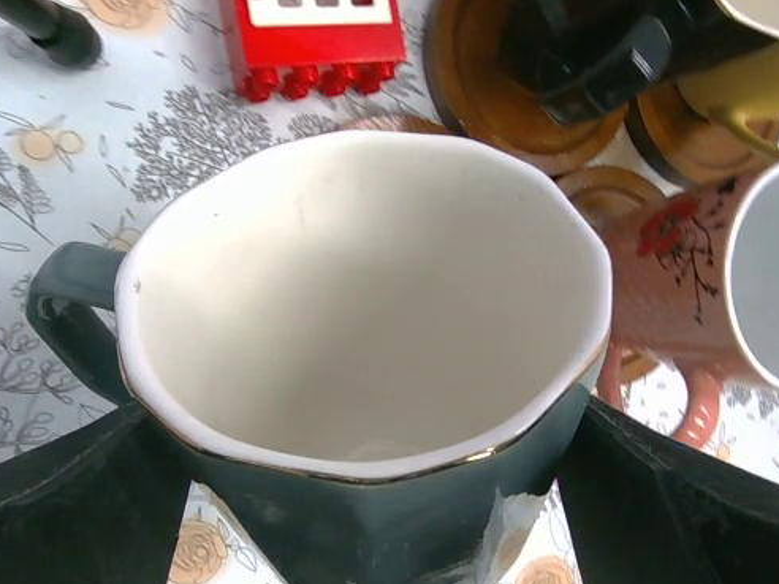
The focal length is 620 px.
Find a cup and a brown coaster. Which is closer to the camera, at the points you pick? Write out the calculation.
Cup: at (751, 279), depth ~ 24.7 cm
Brown coaster: at (477, 97), depth ~ 27.9 cm
Depths: 24.7 < 27.9
Closer: cup
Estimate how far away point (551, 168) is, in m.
0.292
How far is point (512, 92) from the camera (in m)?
0.287
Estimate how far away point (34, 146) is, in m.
0.226
